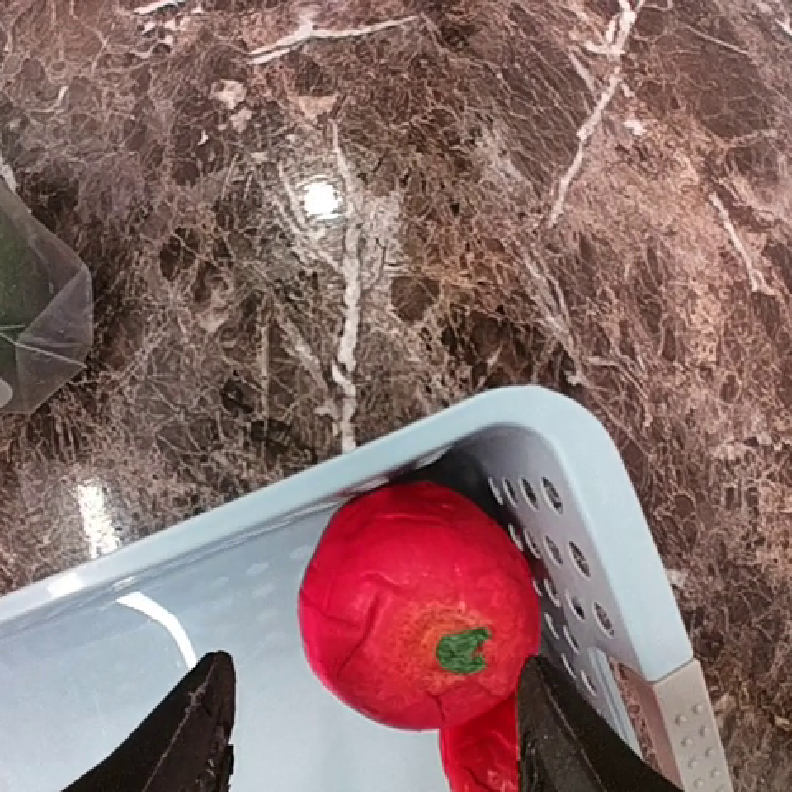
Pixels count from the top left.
which way does the food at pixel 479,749 move in the image to get to the big red toy tomato at pixel 419,609, up or down?
Answer: up
Which lateral direction in the image, right or left, should the food be shifted to align with the gripper?
Answer: left
